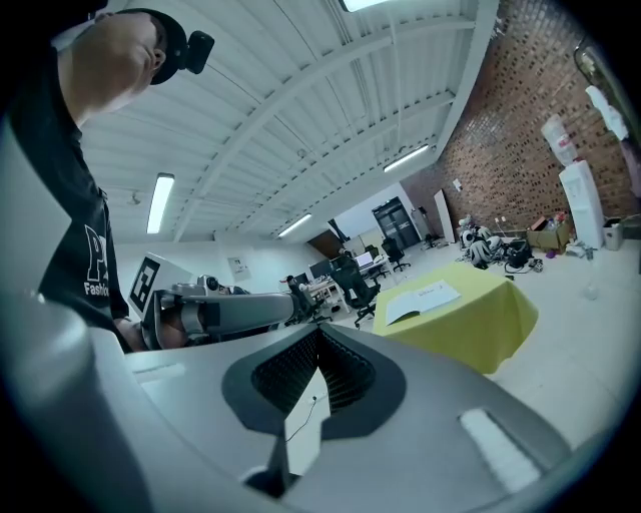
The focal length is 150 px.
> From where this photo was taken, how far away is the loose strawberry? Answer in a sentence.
I can't spot any loose strawberry.
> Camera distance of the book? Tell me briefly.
Roughly 63 cm.
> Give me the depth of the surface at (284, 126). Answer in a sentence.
That's 164 cm.
